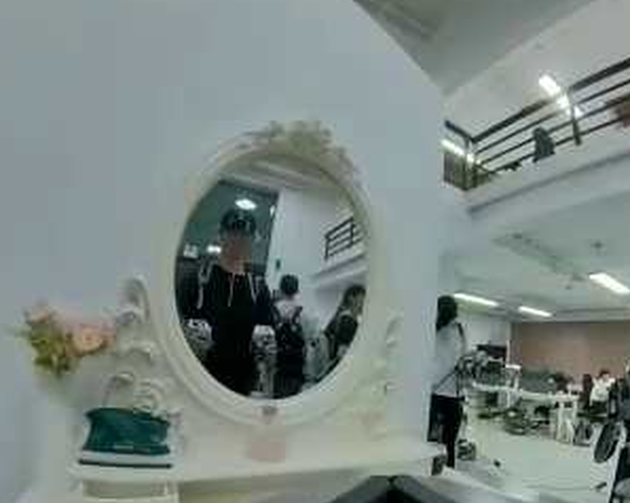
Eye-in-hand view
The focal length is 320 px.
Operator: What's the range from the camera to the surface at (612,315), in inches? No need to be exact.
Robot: ~161 inches.
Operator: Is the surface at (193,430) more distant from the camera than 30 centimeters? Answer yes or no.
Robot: Yes.
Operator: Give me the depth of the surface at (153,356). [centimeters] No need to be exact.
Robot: ~58 centimeters.
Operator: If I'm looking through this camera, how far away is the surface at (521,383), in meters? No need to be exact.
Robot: ~4.41 meters.
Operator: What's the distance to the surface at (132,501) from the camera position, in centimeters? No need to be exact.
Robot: ~37 centimeters.
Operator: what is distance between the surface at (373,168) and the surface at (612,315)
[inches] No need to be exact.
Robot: ~241 inches.
